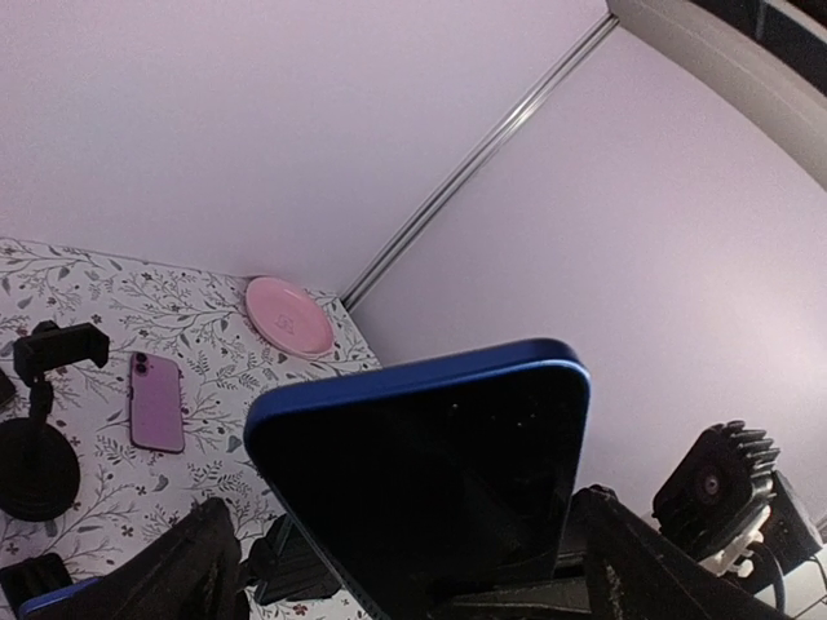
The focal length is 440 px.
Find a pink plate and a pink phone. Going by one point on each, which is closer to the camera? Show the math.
Pink plate: pixel (286, 315), depth ~ 83.6 cm
Pink phone: pixel (157, 420), depth ~ 47.1 cm
Compare the depths: 47.1 < 83.6
Closer: pink phone
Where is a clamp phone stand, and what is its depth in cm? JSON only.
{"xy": [39, 461], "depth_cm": 31.0}
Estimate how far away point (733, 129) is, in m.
0.649
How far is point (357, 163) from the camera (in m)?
0.778
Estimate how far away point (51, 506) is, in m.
0.295
